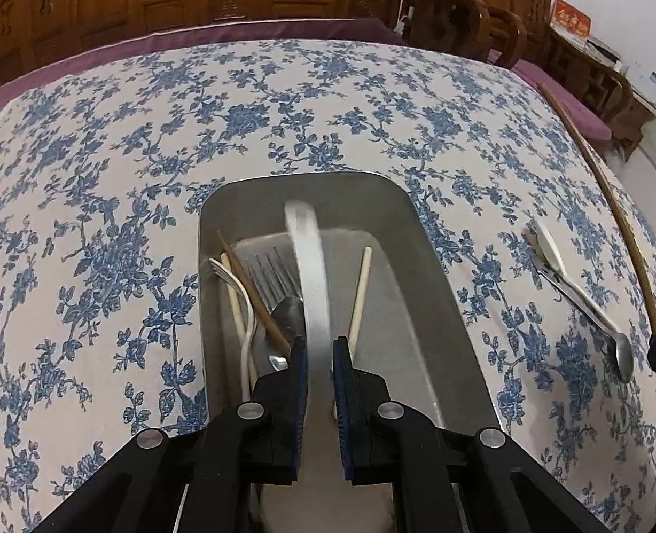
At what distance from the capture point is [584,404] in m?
0.181

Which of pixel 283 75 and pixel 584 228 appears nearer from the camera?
pixel 584 228

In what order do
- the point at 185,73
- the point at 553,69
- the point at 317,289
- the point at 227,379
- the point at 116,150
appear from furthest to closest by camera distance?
the point at 553,69
the point at 185,73
the point at 116,150
the point at 227,379
the point at 317,289

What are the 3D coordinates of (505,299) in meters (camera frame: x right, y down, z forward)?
(0.136, 0.026, 0.225)

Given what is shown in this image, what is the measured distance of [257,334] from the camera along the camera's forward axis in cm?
18.4

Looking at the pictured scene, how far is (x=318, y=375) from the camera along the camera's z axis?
0.406 ft

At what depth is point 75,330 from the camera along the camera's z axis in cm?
16.8

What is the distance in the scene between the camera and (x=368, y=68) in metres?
0.421

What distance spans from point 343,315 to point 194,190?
156 mm

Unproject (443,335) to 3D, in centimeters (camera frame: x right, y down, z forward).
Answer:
(6.3, 3.8, 17.0)

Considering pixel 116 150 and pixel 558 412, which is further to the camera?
pixel 116 150

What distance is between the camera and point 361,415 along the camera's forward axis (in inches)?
3.17

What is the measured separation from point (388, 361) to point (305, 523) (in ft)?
0.351

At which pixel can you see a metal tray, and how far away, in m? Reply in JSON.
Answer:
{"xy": [428, 256], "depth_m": 0.176}

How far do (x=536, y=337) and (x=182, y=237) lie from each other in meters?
0.275

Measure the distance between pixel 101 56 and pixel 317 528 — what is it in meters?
1.167

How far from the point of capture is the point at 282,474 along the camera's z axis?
0.066 meters

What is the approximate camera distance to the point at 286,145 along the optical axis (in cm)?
29.0

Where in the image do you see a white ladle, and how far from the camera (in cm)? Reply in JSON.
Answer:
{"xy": [313, 287], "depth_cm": 14.2}
